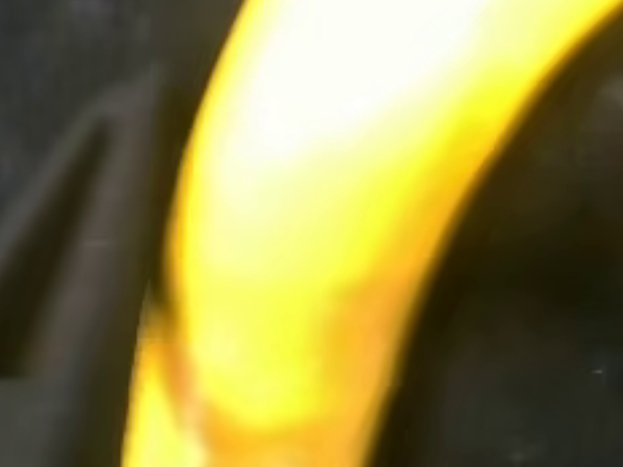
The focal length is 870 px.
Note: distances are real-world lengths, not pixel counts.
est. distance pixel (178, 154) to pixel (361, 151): 3cm
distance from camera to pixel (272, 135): 10cm
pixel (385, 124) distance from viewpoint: 10cm
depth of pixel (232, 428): 12cm
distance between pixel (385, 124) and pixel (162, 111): 4cm
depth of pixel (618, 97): 12cm
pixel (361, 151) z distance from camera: 10cm
